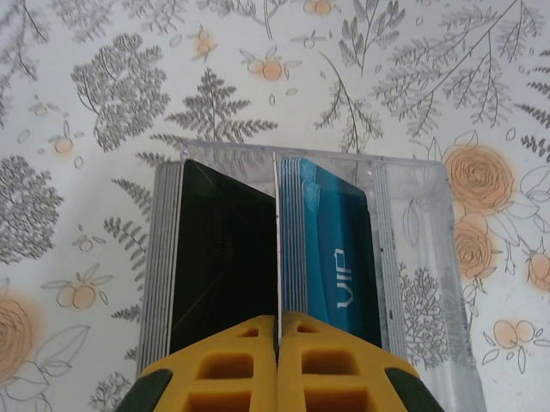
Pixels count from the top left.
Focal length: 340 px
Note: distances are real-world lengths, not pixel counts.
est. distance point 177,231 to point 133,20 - 174 mm.
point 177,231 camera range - 94 mm.
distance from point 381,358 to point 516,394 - 137 mm.
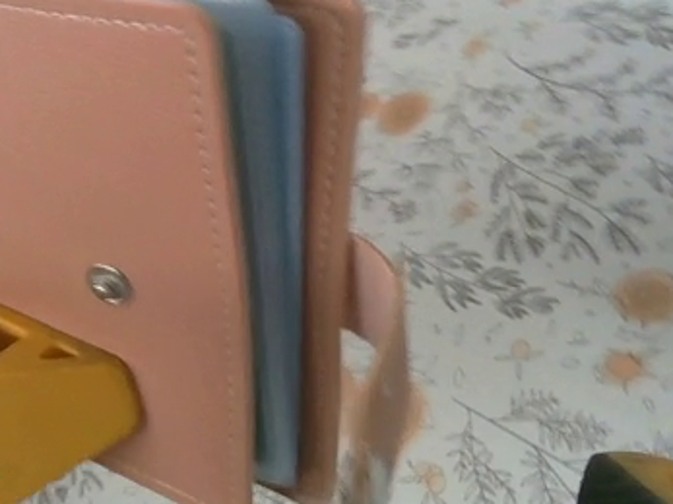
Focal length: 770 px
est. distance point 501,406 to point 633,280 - 89 mm.
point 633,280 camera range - 382 mm.
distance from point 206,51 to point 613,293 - 319 mm.
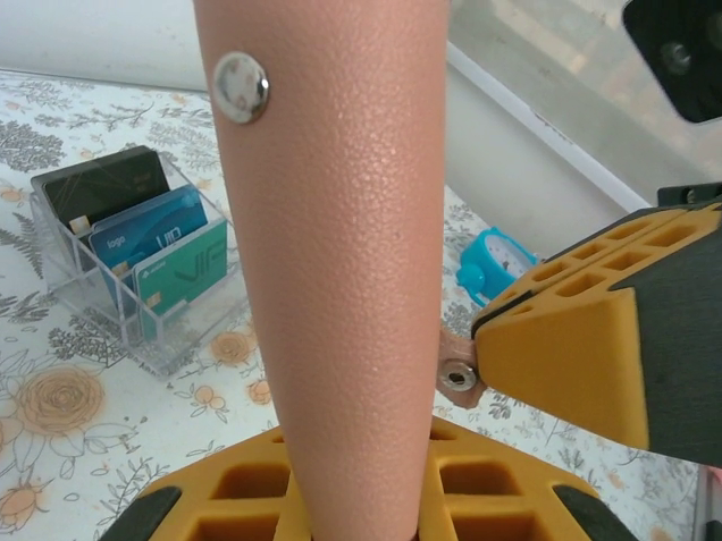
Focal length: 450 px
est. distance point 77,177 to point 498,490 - 285 mm.
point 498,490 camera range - 69 mm.
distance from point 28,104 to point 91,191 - 196 mm.
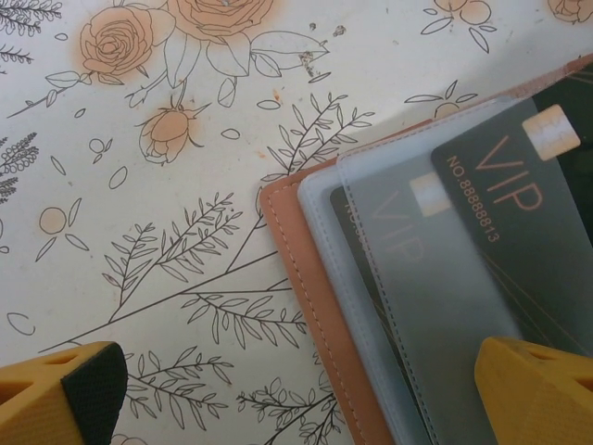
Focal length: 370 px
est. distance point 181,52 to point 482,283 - 119 mm.
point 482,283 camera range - 96 mm.
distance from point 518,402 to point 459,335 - 21 mm.
